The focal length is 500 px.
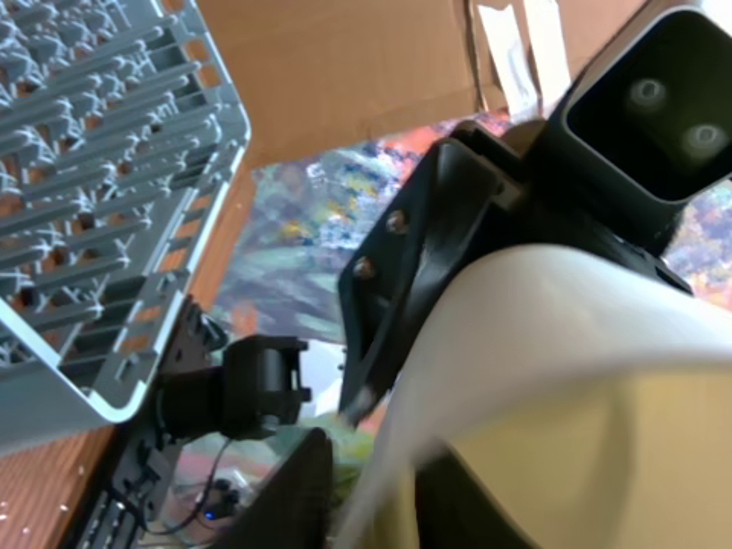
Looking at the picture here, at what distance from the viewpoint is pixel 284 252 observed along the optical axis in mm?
1031

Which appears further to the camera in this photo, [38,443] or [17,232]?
[17,232]

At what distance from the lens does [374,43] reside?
792 mm

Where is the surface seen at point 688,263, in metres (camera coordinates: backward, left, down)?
(-1.023, -0.679, -0.024)

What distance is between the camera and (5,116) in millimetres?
360

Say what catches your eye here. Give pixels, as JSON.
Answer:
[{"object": "cup", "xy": [618, 412]}]

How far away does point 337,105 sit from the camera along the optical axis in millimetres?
850

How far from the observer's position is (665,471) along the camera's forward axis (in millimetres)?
116

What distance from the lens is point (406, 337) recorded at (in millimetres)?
136

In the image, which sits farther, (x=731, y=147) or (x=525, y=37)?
(x=525, y=37)

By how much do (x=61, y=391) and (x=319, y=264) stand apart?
0.769 meters

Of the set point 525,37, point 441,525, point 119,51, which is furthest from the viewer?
point 525,37

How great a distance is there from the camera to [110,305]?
422 mm

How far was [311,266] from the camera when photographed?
41.43 inches

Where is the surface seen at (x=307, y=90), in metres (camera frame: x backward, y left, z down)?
(-0.836, 0.099, -0.309)

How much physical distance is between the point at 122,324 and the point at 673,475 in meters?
0.394

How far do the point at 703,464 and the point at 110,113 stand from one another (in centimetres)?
53.8

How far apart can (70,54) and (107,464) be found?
1.222 ft
